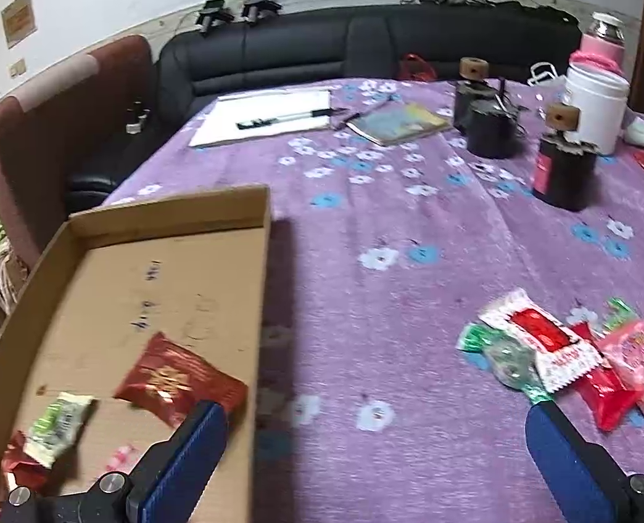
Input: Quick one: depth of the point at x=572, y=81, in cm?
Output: approximately 35.0 centimetres
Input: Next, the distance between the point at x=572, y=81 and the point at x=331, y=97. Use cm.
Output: approximately 35.7 centimetres
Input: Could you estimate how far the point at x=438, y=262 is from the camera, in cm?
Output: approximately 25.9 centimetres
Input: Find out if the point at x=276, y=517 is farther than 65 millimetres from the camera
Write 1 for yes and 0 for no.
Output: 1
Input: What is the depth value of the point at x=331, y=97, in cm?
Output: approximately 56.5 centimetres
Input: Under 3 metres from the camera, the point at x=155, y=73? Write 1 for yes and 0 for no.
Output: 1
